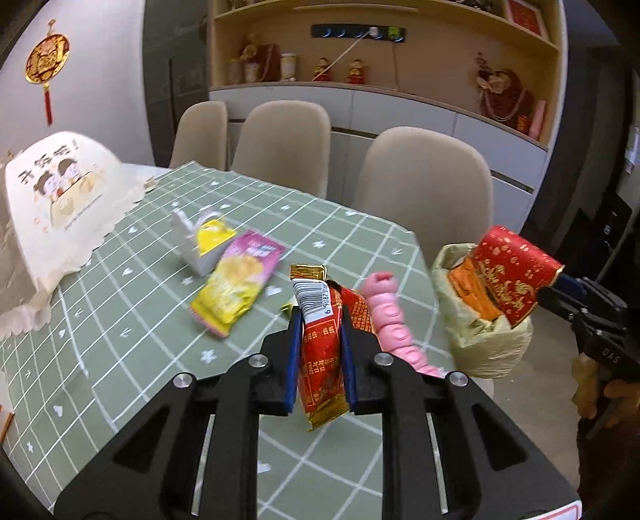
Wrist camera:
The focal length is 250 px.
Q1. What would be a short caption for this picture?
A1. Gripper holding a snack packet over a dining table

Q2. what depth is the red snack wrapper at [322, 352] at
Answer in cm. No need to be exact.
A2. Approximately 10 centimetres.

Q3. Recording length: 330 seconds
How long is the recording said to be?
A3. 330 seconds

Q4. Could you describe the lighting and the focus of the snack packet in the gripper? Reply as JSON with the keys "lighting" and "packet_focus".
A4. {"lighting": "indoor", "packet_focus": "fairly sharp"}

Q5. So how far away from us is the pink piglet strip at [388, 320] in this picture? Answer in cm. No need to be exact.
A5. It's roughly 21 centimetres from the lens.

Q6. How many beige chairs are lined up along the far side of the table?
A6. There are three beige chairs.

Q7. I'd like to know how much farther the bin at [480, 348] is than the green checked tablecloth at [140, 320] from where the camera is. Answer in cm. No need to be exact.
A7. It's 7 centimetres deeper.

